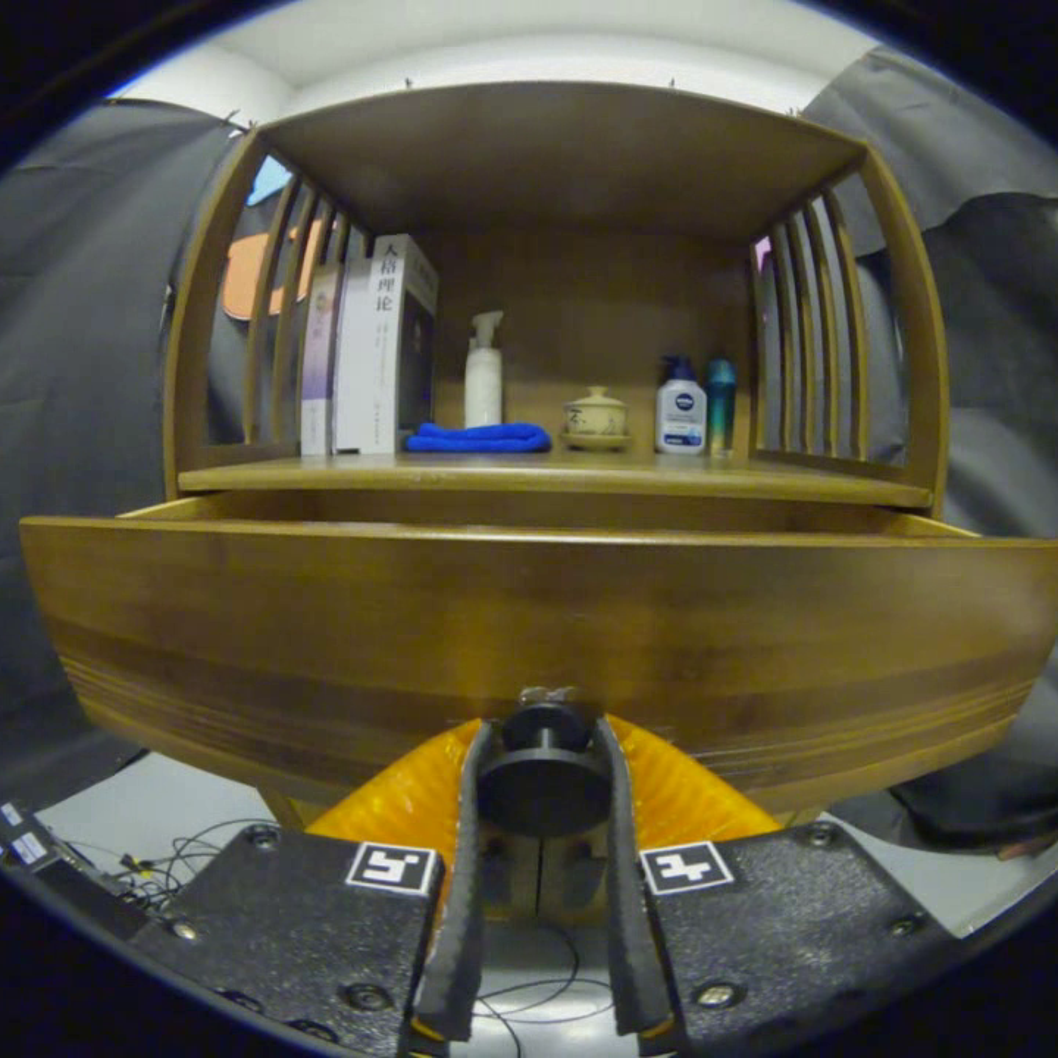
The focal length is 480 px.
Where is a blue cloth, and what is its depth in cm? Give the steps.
Pixel: (515, 435)
Edge pixels: (407, 437), (548, 437)
Size in pixels = 548 - 407 = 141 px
Actual size ~ 15.8 cm
Depth = focal length * actual size / size in pixels = 480 * 15.8 / 141 = 53.8 cm
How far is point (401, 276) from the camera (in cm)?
43.2
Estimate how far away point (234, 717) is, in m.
0.15
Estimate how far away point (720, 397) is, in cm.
60.0
